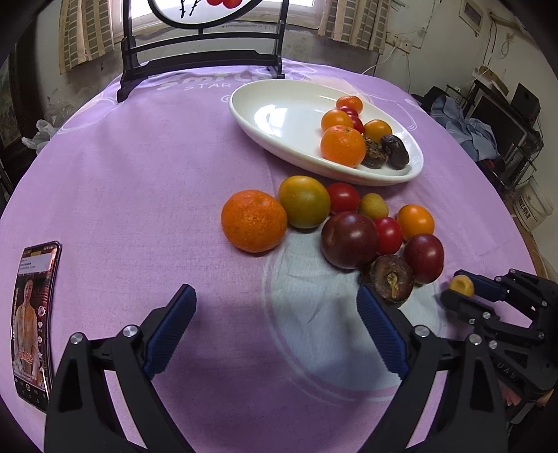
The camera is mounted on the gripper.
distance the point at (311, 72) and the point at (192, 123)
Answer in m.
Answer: 0.359
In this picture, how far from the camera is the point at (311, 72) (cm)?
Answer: 41.3
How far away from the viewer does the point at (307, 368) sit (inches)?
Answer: 4.2
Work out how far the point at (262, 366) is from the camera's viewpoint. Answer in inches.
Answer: 4.2
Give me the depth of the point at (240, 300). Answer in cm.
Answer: 12.8
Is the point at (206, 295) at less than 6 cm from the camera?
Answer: no
